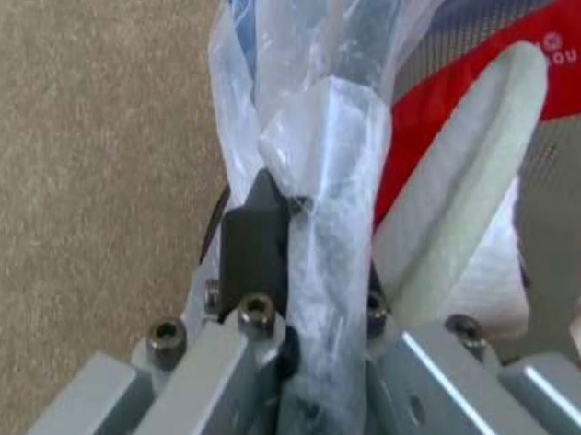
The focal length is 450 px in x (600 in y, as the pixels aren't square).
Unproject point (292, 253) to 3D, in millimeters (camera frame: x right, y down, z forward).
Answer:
(0, 7, 113)

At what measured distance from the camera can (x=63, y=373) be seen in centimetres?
35.3

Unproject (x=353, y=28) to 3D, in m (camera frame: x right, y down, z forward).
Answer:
(0.016, -0.036, 0.116)

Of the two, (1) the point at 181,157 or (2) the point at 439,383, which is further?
(1) the point at 181,157

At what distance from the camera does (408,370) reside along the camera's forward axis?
0.092m

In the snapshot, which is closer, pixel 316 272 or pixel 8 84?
pixel 316 272

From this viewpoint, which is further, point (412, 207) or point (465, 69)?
point (465, 69)

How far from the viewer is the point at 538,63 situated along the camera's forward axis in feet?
0.462

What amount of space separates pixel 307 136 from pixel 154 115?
328 mm

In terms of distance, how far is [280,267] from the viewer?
0.115 m

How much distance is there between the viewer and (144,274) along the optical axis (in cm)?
38.7

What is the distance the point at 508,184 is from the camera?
13.3cm

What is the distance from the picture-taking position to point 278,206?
0.121 meters

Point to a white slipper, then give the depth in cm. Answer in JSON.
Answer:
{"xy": [470, 163], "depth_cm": 13.9}

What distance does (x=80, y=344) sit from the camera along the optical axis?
361 mm

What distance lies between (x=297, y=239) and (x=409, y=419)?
0.039m

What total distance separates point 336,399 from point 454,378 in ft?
0.088

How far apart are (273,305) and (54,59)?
1.266ft
